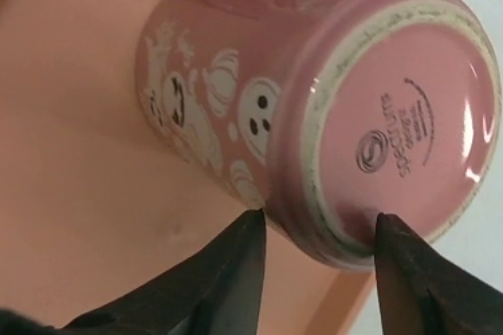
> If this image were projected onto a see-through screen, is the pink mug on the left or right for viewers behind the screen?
Left.
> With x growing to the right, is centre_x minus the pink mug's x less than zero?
Yes.
